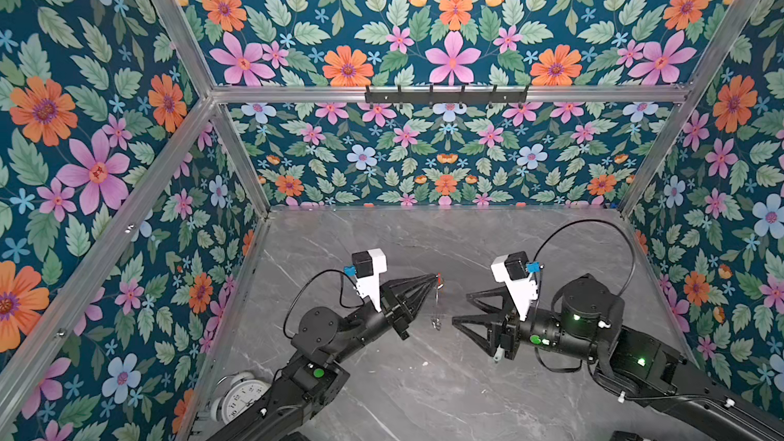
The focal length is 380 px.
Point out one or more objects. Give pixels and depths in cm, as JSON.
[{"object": "aluminium frame bar", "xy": [75, 303], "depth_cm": 58.0}, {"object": "aluminium frame horizontal bar back", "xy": [220, 96], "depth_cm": 94.5}, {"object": "black hook rack", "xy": [464, 96], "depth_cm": 94.0}]
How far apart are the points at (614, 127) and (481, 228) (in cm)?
46.3
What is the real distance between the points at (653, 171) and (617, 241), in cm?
22.8
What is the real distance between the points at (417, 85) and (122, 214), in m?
0.678
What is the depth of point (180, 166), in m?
0.878
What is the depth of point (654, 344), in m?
0.489
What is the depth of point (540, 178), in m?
1.188
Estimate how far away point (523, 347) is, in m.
0.942
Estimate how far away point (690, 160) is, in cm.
97.9
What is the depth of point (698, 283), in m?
0.959
